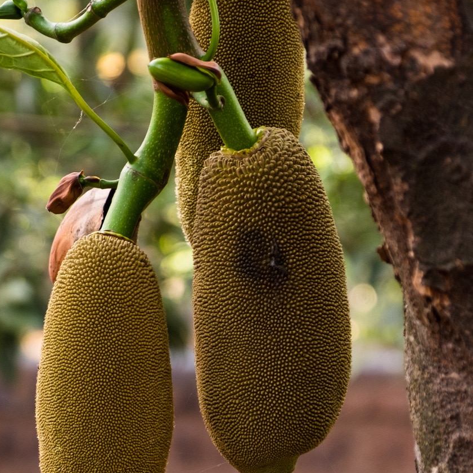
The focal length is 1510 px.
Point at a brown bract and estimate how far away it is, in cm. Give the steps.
Position in the image: (76, 226)
Endpoints: (48, 274), (102, 189)
Size in pixels = sqrt((102 - 48)^2 + (274 - 189)^2) = 101 px
Real size: about 6.8 cm
Distance = focal length * real size / size in pixels = 1510 * 6.8 / 101 = 101.7 cm
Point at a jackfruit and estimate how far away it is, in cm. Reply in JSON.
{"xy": [269, 306], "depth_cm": 94.5}
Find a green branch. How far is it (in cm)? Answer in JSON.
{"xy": [69, 25], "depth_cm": 100.0}
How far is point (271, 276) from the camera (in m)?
0.948
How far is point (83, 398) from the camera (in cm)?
94.5
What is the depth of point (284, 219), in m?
0.946
